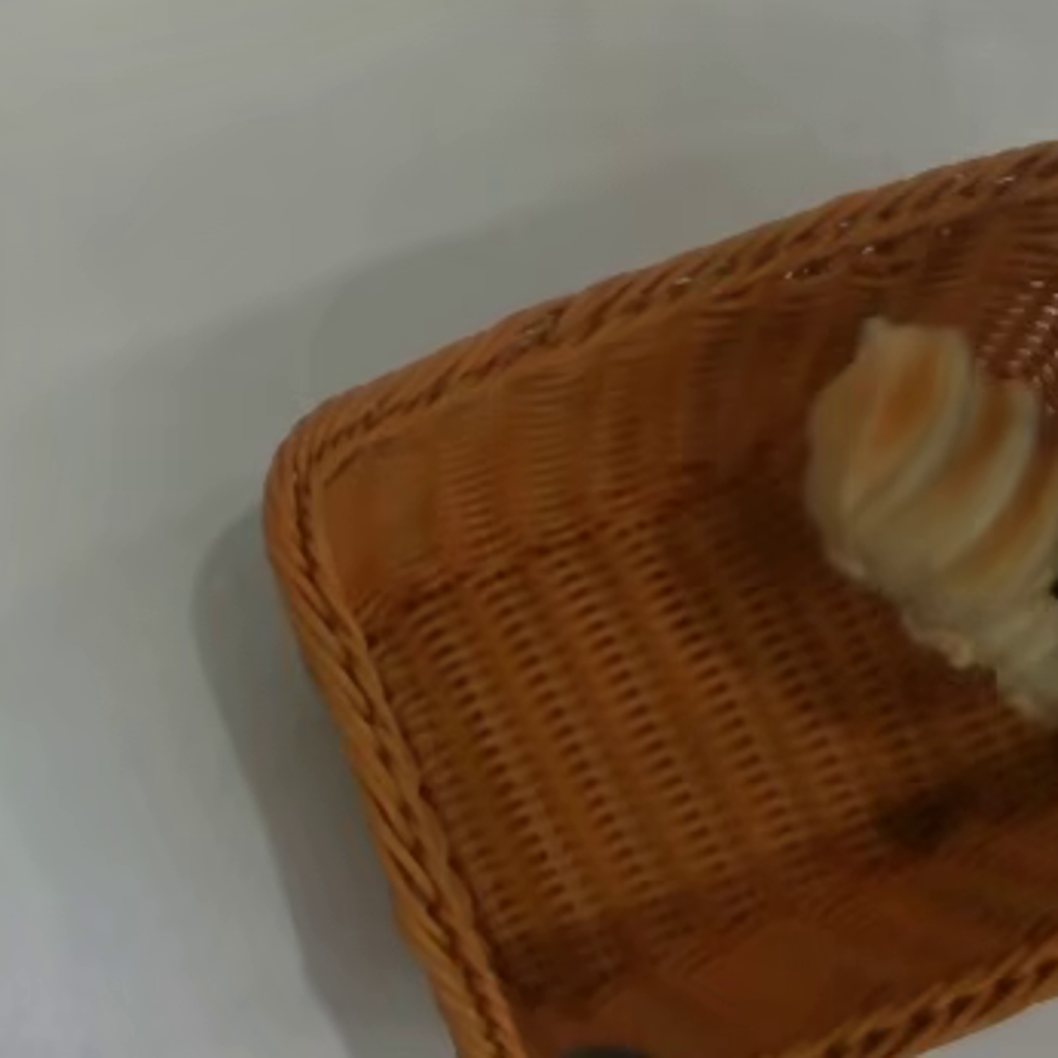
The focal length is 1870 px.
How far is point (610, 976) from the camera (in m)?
0.529
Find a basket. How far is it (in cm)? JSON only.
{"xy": [380, 704], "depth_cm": 45.2}
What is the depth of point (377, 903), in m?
0.535
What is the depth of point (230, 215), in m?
0.573
